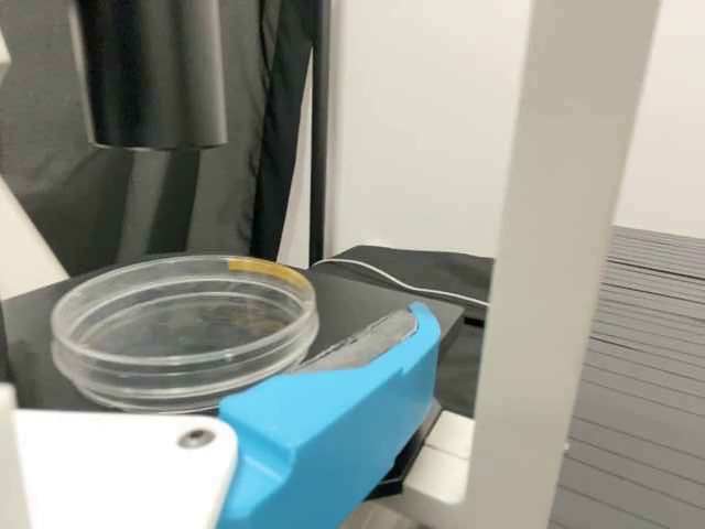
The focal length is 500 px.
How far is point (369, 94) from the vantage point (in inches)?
39.84

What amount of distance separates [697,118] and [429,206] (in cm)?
46.1

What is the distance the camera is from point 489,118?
35.46 inches

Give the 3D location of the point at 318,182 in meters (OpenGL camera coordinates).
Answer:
(-0.076, 0.186, -1.129)

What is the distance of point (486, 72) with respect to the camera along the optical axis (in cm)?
88.1

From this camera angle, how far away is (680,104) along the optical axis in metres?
0.751

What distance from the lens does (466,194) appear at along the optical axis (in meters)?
0.965

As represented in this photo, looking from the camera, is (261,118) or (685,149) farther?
(261,118)

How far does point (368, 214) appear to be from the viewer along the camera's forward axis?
1103mm

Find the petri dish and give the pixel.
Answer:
(133, 324)

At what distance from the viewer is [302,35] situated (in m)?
1.059

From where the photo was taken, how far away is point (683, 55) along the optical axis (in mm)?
730

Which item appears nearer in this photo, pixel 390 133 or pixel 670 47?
pixel 670 47

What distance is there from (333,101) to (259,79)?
0.200 meters

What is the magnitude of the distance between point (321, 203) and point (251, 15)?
0.419 metres

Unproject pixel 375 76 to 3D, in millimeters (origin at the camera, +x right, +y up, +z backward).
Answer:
(45, 373, -993)

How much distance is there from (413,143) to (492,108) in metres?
0.168
